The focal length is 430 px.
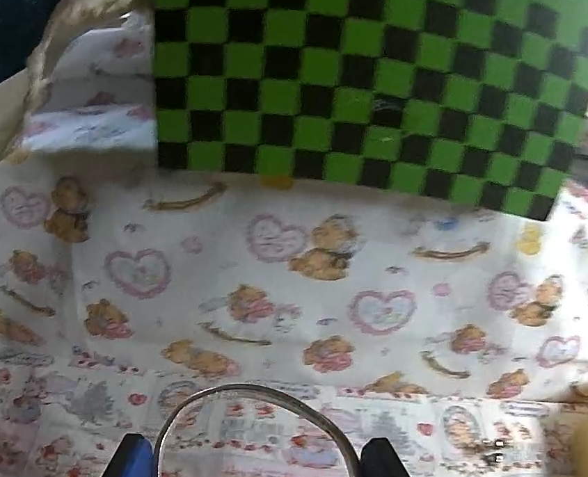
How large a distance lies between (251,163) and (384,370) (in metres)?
0.157

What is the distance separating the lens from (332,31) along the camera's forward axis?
13.7 cm

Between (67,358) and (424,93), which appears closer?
(424,93)

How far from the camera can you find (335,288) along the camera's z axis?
22.0 centimetres

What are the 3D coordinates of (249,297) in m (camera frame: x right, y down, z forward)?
(-0.023, 0.031, 0.222)

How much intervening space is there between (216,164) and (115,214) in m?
0.067

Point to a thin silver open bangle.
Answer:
(289, 405)

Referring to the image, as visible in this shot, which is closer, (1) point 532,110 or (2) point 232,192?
(1) point 532,110

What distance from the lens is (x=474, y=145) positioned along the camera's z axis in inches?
6.23

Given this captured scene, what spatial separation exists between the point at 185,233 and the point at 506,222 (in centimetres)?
15.9

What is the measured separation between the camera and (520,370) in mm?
249

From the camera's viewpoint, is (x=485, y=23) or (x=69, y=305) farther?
(x=69, y=305)

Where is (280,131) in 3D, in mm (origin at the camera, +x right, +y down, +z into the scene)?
(-5, -41, 158)

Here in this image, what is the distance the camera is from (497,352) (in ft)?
0.792

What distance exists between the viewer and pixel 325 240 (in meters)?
0.206

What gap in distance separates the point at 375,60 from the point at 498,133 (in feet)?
0.185

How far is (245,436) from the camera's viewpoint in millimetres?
211

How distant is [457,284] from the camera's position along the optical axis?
219mm
